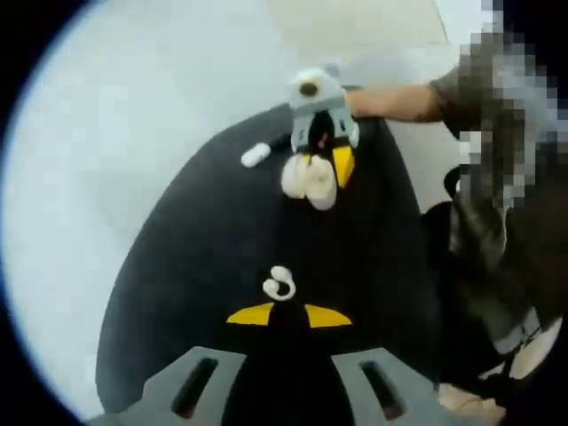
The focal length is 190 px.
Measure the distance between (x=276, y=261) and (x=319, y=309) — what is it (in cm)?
8.6

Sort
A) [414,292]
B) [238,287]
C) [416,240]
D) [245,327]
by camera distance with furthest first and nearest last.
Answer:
[238,287]
[416,240]
[414,292]
[245,327]

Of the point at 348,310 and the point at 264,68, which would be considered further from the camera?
the point at 264,68

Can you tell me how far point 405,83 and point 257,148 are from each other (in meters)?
0.596

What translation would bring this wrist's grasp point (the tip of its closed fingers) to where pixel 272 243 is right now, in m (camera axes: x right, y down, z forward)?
(-0.015, -0.023, 0.073)

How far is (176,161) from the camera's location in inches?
24.10

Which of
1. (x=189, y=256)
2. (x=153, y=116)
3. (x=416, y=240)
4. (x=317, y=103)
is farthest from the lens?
(x=153, y=116)

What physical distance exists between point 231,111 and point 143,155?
40.5 cm

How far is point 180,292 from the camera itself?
0.208m

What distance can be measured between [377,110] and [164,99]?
0.750 m

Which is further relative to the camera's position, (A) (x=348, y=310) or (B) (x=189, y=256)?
(B) (x=189, y=256)

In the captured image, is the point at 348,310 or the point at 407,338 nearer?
the point at 407,338

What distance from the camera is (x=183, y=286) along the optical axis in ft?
0.704

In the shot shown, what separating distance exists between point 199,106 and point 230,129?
200 millimetres

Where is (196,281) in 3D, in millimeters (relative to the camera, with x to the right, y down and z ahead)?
(-117, 82, 208)

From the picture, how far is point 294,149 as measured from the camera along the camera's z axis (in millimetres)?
239

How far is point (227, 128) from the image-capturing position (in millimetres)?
748

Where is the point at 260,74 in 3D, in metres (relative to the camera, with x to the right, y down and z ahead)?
(-0.104, -0.525, 0.542)

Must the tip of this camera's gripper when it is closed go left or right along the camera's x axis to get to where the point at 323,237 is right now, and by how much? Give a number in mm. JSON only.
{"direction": "right", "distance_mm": 35}

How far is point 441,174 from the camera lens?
2.168 ft

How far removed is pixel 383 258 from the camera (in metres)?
0.136

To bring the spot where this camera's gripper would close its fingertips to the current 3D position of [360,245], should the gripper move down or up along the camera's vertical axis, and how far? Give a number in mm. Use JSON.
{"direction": "up", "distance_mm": 26}

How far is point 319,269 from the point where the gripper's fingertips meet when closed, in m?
0.043

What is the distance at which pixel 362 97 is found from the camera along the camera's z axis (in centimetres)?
26.9

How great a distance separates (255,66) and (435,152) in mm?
805

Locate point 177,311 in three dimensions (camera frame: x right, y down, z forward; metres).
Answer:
(-0.144, 0.122, 0.188)

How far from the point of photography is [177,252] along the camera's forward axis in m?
0.274
